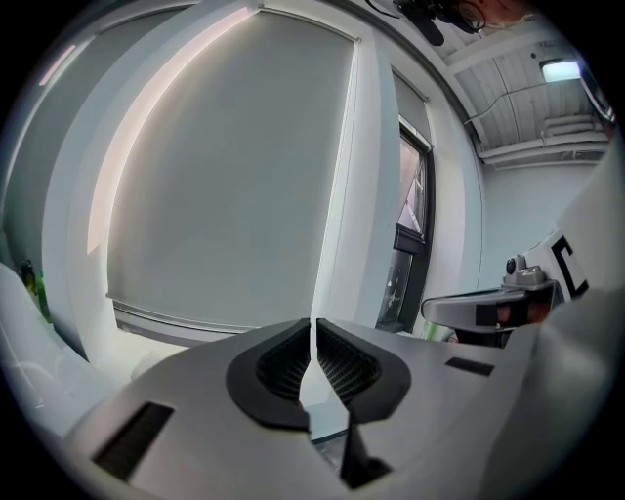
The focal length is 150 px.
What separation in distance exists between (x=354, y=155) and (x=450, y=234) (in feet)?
2.87

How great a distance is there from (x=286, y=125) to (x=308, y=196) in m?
0.28

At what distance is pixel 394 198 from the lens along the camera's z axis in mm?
368

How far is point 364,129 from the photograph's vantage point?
409 millimetres

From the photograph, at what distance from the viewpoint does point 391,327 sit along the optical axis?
0.91 m

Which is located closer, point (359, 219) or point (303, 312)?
point (359, 219)

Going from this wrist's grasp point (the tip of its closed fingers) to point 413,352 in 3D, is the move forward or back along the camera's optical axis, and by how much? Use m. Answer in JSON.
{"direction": "back", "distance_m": 0.057}

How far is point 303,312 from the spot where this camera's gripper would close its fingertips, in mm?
428

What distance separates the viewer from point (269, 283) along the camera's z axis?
1.461 ft

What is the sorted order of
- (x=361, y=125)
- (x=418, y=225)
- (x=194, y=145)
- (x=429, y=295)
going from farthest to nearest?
(x=418, y=225), (x=429, y=295), (x=361, y=125), (x=194, y=145)

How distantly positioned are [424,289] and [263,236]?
42.84 inches

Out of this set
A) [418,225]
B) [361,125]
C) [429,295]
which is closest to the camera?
[361,125]

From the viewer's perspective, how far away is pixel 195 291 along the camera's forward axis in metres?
0.36

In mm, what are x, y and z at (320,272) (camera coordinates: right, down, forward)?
(27, 87, 512)

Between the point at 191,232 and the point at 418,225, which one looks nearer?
the point at 191,232

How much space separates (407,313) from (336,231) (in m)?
0.97

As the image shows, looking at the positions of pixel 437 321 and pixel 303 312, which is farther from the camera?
pixel 303 312

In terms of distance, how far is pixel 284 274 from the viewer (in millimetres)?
464

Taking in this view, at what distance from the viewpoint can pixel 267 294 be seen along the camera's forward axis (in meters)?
0.45

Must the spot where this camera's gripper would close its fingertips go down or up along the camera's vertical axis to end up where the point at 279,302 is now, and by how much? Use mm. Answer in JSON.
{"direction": "down", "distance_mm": 125}

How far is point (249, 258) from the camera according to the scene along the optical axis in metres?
0.42

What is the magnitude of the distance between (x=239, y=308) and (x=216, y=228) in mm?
252

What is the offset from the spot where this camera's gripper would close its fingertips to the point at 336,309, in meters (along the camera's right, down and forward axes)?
(0.061, 0.127, 0.304)

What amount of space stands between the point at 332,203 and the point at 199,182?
43.4 cm

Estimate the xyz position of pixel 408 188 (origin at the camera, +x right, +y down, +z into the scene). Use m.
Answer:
(0.757, -0.471, 1.005)

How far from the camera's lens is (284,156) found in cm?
43.6

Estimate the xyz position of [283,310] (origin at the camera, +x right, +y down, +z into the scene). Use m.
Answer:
(-0.099, 0.208, 0.469)
